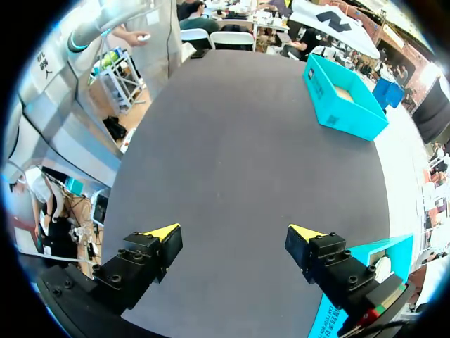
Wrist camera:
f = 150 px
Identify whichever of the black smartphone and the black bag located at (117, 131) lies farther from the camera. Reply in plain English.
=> The black bag sits farther back.
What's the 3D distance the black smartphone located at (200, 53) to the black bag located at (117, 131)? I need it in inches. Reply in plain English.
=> About 51.9 inches, straight-line.
